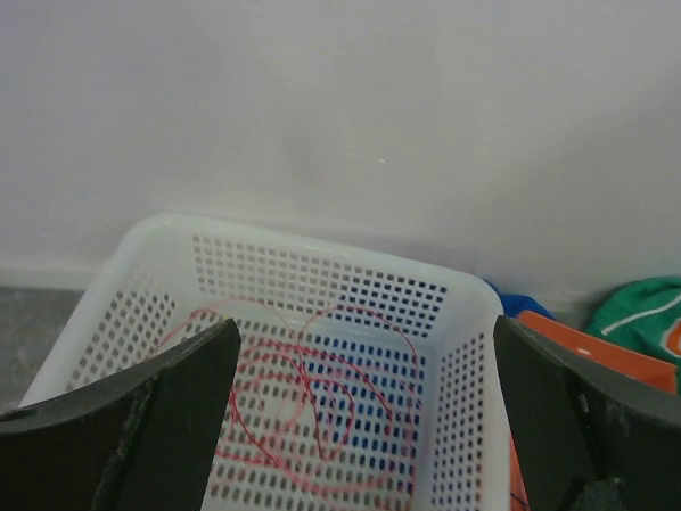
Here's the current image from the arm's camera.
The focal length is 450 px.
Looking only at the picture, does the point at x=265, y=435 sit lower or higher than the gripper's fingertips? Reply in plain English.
The point at x=265, y=435 is lower in the picture.
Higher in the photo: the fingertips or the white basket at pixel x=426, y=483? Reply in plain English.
The fingertips are higher in the photo.
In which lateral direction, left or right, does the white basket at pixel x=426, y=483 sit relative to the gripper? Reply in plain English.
Horizontally, the white basket at pixel x=426, y=483 is offset from the gripper to the right.
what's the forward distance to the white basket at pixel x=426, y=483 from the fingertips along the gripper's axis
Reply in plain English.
The forward distance from the fingertips along the tool axis to the white basket at pixel x=426, y=483 is 31 mm.
